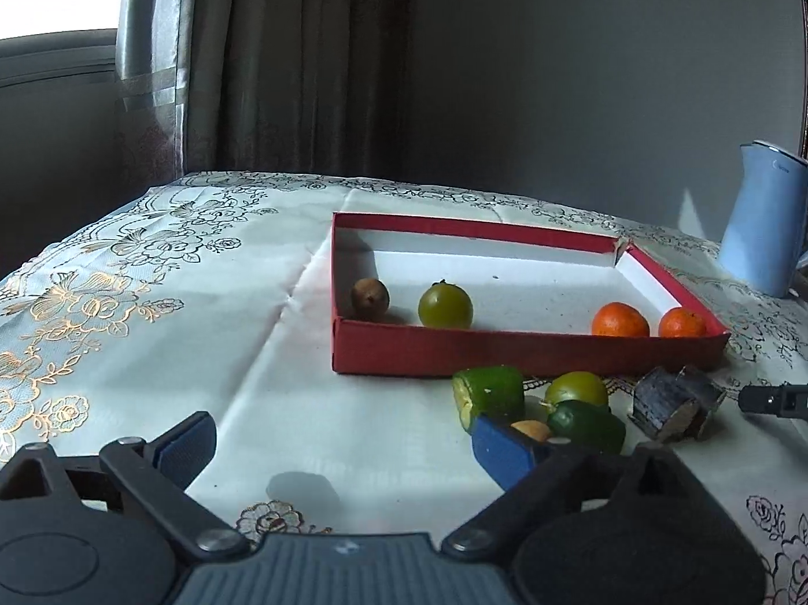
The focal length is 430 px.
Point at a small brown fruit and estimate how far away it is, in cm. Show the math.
Location: (370, 299)
Endpoints: (351, 300), (389, 300)
Apparent size = 389 − 351 = 38 px
True size ≈ 2.4 cm
Depth = focal length × true size ÷ apparent size = 430 × 2.4 ÷ 38 = 27.2 cm
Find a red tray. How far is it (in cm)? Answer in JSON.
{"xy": [474, 351], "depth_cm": 22.6}
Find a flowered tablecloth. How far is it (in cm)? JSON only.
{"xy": [98, 322], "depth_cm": 26.4}
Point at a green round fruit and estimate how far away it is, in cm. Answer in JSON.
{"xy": [445, 305], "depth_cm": 25.5}
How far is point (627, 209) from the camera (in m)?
1.033
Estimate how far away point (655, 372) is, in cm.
19.5
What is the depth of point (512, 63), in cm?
105.3
